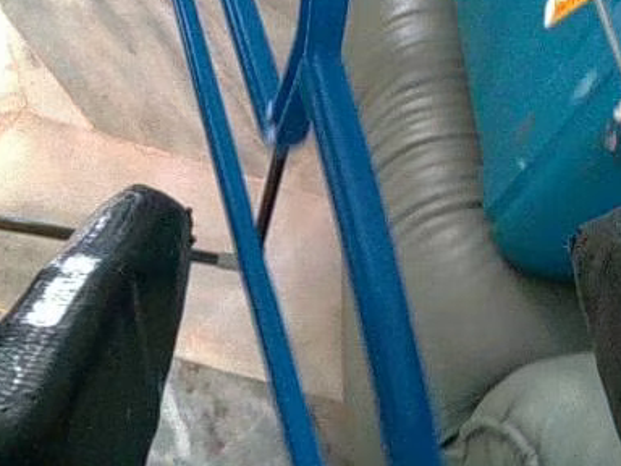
**Tell me: the point at (473, 371) or the point at (154, 351), which is nearer the camera?**
the point at (154, 351)

**What is the true 3D distance from the point at (479, 267) to the point at (463, 254)?**
approximately 1.6 cm

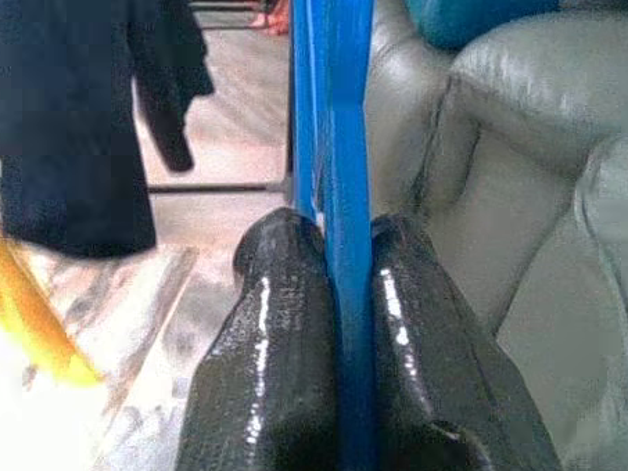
**Tell me: the point at (216, 349) or the point at (580, 262), which is nearer the camera?**
the point at (216, 349)

**What is the true 3D distance from the point at (314, 256) to the point at (216, 349)?**
approximately 1.9 cm

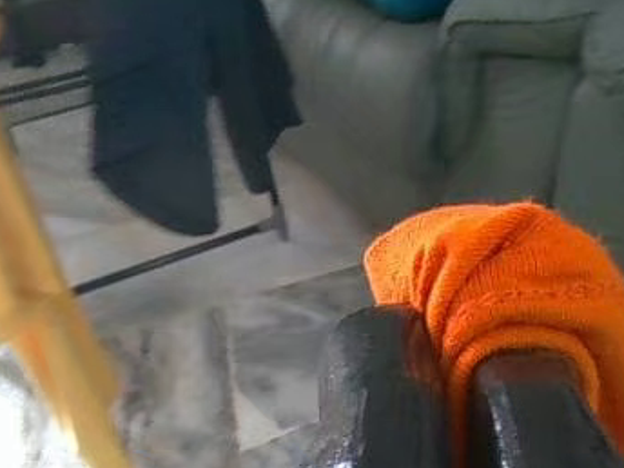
**Tell me: the point at (574, 155) or the point at (545, 222), which is nearer the camera?**
the point at (545, 222)

**What is the true 3D distance from the point at (289, 399) to the orange cloth near (523, 296)?**
approximately 103.2 cm

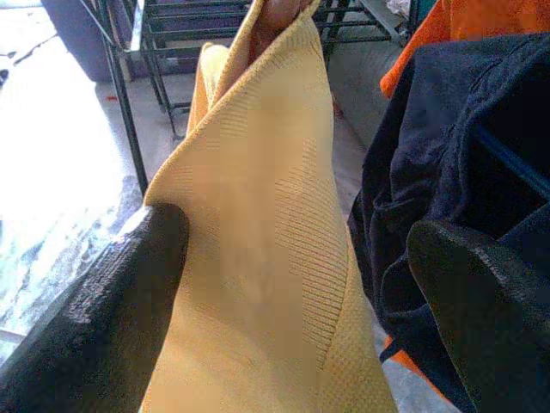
**Tell me: the point at (459, 24) or the fabric near (267, 224), which is nearer the camera?**
the fabric near (267, 224)

**What is the true 3D distance from the point at (216, 279) to the fabric near (267, 224)?**
approximately 2.2 cm

